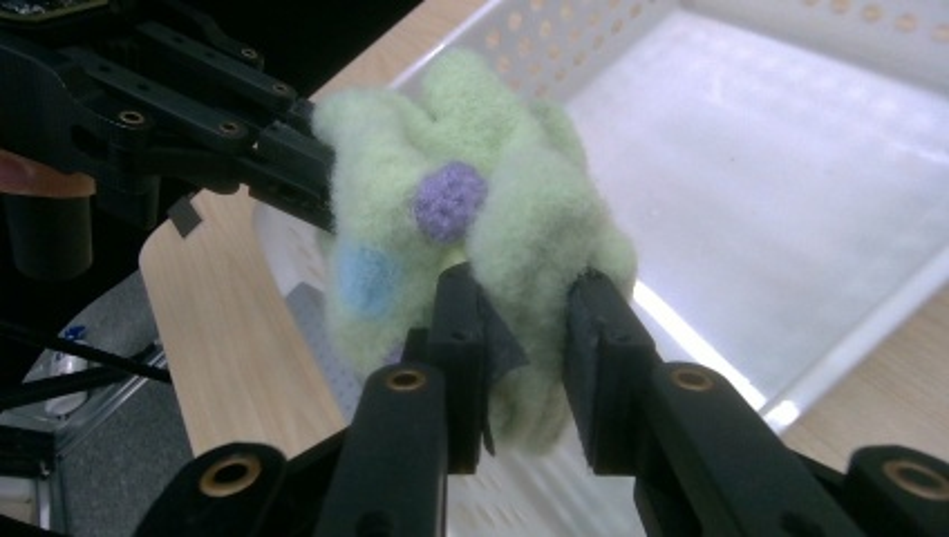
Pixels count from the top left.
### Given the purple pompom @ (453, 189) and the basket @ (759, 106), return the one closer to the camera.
Closer: the purple pompom

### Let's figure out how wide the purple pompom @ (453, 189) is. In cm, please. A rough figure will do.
1 centimeter

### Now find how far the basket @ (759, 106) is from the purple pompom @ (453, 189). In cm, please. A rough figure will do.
I'd say 23 centimeters.

